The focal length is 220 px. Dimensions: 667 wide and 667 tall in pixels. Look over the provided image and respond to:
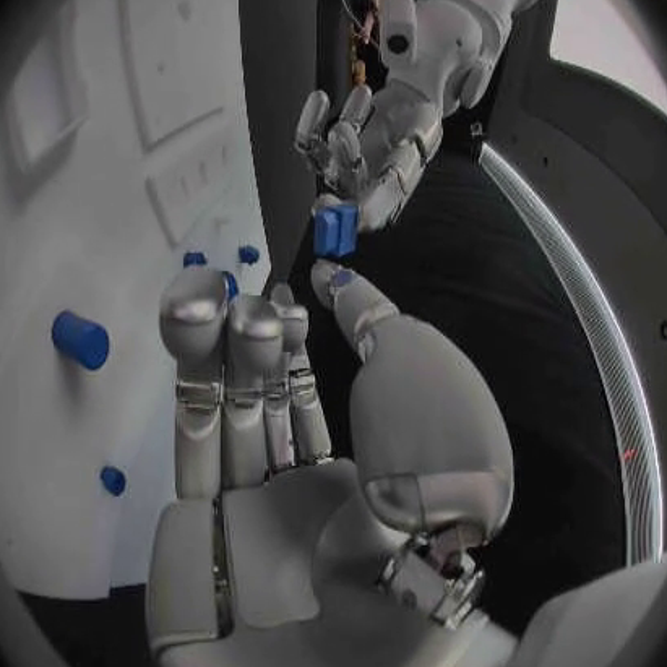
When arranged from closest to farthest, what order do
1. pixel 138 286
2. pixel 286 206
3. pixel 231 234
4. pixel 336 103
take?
pixel 138 286
pixel 231 234
pixel 286 206
pixel 336 103

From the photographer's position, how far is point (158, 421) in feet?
0.460

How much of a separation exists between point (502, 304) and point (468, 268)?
0.257m

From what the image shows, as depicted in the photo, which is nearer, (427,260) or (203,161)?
(203,161)

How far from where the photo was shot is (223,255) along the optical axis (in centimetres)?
21.9

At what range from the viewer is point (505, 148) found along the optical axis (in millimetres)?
1536

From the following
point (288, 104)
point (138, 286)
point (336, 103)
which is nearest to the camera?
point (138, 286)

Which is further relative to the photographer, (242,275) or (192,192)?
(242,275)

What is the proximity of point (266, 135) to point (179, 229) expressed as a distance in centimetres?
21.8

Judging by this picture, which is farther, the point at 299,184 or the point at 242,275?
the point at 299,184

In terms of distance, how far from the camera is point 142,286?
0.116 m

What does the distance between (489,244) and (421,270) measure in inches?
25.42

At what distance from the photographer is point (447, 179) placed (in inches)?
66.38

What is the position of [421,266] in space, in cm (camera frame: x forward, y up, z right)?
(110.5, 29.0, 47.5)

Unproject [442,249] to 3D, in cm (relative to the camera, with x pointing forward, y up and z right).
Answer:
(118.3, 41.0, 65.6)

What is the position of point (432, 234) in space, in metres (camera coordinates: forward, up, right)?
(1.253, 0.508, 0.631)

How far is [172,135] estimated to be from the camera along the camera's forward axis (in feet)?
0.362

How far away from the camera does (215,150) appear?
16.1 centimetres

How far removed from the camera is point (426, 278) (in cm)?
106.6

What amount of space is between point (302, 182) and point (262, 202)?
0.251 metres

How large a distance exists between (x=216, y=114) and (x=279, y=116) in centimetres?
19.6

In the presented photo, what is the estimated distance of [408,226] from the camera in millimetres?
1277

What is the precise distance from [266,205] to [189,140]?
0.654ft
